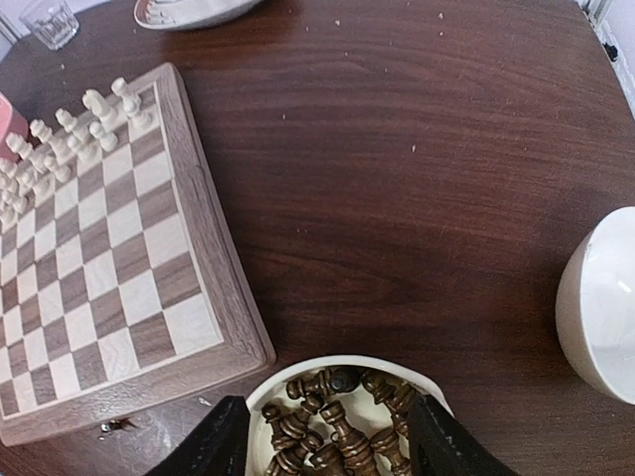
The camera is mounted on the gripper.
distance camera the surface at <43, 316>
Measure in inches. 7.9 inches
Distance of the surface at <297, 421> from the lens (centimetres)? 16.7 centimetres
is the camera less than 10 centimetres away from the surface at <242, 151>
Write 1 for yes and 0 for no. 0
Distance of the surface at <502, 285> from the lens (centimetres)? 20.1 centimetres
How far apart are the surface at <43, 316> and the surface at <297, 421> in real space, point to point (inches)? 8.5 inches
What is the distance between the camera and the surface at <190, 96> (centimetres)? 28.6 centimetres
